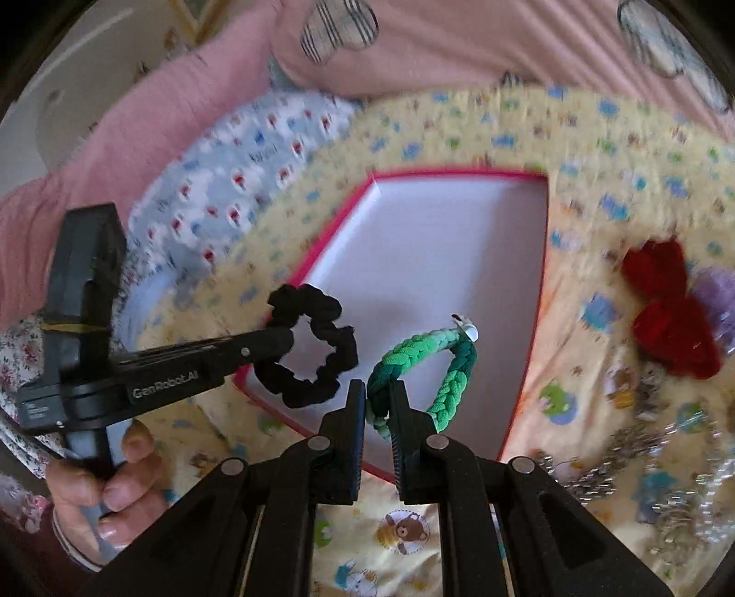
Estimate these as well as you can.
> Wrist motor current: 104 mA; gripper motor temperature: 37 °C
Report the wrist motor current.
104 mA
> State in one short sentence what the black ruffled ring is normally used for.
It is normally used for tying back hair.
> What's the camera depth reading for the black scrunchie at 315,351?
23.3 centimeters
> In this photo, does pixel 523,401 lie less than 40 centimeters from the point the shot was taken from?
Yes
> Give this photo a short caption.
Hair accessories and jewellery on a patterned sheet
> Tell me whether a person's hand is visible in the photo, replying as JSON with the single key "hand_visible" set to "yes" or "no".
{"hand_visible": "yes"}
